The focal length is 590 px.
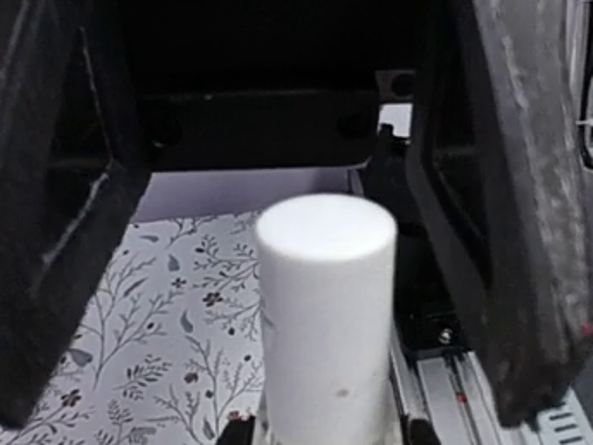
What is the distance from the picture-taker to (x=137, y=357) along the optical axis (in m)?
0.491

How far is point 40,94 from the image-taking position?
2.58 inches

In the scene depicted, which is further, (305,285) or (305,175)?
(305,175)

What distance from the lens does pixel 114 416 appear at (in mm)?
436

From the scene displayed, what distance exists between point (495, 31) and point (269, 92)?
0.202 ft

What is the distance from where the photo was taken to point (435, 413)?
15.95 inches

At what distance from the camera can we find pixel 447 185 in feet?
0.311

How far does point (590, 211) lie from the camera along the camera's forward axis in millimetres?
579

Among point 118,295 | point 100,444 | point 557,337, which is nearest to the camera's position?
point 557,337

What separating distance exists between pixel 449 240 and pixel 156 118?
65 millimetres

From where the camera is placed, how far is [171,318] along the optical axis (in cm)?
53.0

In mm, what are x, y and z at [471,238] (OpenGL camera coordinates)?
(23, -2, -77)

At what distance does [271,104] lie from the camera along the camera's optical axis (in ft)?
0.379

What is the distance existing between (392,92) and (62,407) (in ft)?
1.414

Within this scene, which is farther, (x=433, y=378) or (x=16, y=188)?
(x=433, y=378)

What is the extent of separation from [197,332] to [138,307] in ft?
0.242

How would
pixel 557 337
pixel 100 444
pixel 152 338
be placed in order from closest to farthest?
pixel 557 337
pixel 100 444
pixel 152 338

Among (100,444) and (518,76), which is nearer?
(518,76)

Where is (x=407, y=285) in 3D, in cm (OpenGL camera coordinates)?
(9.5, -5.5, -50.0)

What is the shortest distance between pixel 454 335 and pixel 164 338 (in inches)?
9.70

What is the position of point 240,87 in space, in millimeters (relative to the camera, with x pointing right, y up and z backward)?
(-11, 27, -116)

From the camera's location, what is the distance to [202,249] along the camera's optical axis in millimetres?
615

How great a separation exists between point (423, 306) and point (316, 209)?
0.440 metres
